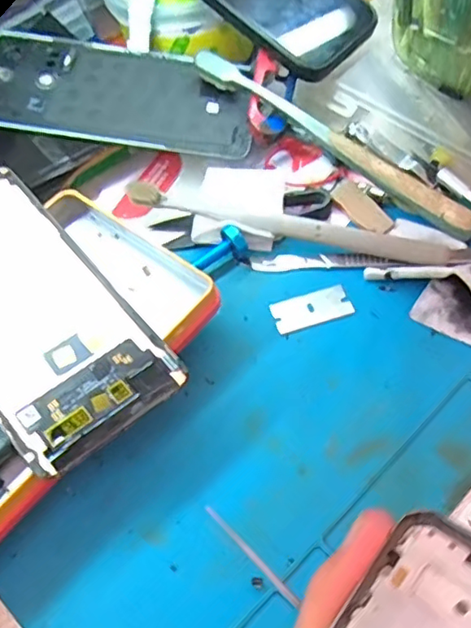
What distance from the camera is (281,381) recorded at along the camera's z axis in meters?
0.263

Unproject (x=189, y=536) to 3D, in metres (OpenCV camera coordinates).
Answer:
(-0.019, 0.091, 0.226)

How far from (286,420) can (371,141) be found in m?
0.179

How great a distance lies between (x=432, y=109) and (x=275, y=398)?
20.0cm

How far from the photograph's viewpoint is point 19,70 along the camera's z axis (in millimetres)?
359

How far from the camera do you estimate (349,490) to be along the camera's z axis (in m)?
0.227

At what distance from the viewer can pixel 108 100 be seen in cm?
34.4

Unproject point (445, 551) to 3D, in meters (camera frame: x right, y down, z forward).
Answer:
(0.050, 0.057, 0.125)

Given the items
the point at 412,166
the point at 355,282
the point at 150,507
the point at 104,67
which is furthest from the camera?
the point at 104,67

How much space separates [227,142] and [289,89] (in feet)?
0.172

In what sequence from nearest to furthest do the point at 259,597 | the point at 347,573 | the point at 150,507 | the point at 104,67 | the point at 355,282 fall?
the point at 347,573 → the point at 259,597 → the point at 150,507 → the point at 355,282 → the point at 104,67

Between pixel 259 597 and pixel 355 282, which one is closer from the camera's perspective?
pixel 259 597

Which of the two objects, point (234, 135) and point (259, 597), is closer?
point (259, 597)

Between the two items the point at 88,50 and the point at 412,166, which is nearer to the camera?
the point at 412,166

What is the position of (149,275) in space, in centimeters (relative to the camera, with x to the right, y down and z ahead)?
(-4.1, -1.7, 28.8)

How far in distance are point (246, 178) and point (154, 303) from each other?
97mm

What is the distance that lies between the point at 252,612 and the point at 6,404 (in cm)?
12.8

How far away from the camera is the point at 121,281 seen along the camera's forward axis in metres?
0.289

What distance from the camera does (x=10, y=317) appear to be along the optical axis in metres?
0.263

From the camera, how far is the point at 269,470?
0.238m

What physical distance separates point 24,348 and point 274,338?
0.363 ft

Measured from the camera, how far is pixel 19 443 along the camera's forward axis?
0.228 metres

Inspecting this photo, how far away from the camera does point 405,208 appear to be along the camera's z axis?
309mm
